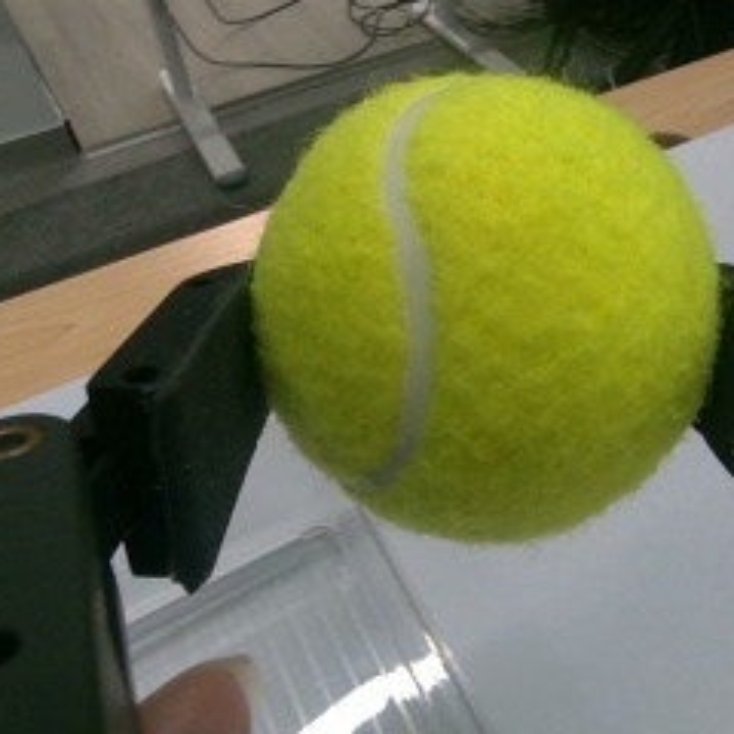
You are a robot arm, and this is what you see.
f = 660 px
How wide must the gripper open to fit around the yellow-green tennis ball (centimeters)? Digits only.
Answer: 6.6
